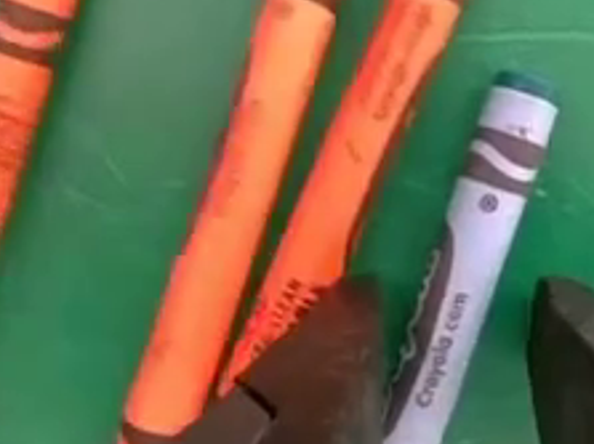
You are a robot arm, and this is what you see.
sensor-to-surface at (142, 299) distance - 11 cm
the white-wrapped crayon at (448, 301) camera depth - 10 cm
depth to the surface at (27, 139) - 11 cm
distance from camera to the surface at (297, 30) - 10 cm
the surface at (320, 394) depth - 7 cm
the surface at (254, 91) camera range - 10 cm
